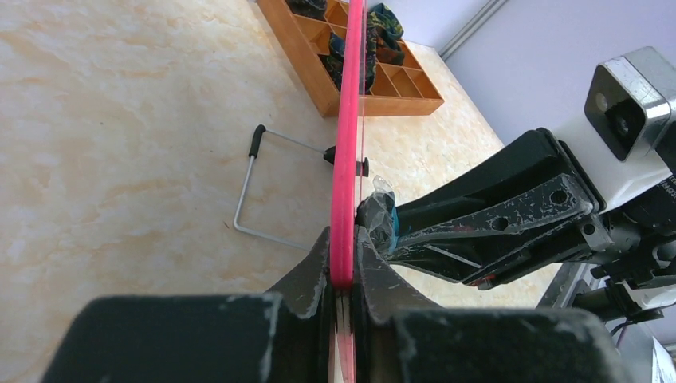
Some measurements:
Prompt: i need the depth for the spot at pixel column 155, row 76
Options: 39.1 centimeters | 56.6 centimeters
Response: 39.1 centimeters

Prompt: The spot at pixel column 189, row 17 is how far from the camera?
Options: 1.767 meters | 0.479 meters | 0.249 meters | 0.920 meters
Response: 0.479 meters

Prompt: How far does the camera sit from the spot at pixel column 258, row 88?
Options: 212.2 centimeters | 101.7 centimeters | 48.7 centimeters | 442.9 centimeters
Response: 48.7 centimeters

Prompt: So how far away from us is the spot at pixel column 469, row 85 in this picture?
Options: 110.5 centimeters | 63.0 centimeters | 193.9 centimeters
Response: 110.5 centimeters

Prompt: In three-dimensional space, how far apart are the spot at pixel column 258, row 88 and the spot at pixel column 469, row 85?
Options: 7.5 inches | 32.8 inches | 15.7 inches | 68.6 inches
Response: 32.8 inches

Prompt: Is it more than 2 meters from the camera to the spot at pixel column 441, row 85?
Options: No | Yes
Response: No

